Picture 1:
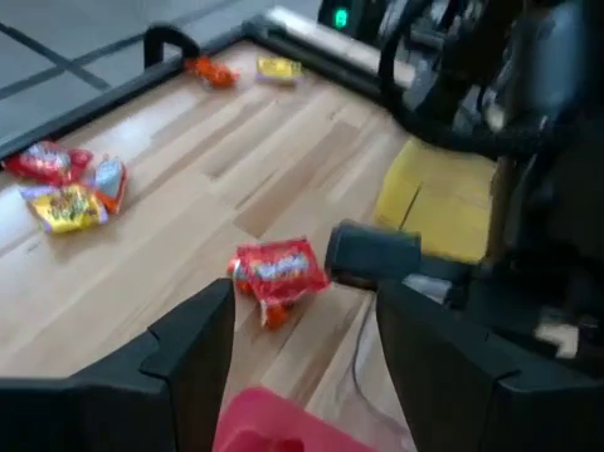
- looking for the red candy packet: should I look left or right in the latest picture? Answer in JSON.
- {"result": "left"}
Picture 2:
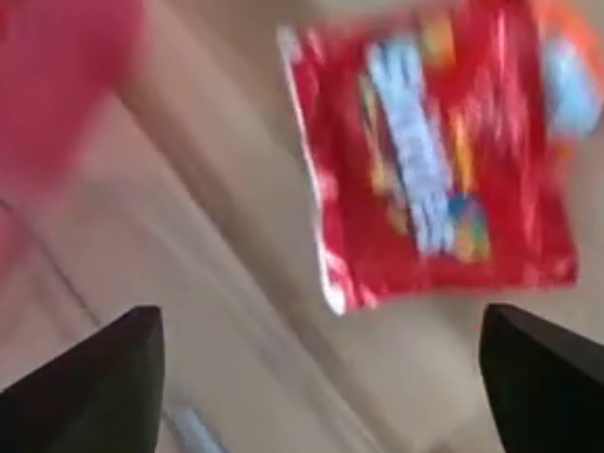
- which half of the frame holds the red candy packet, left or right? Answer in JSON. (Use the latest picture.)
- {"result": "right"}
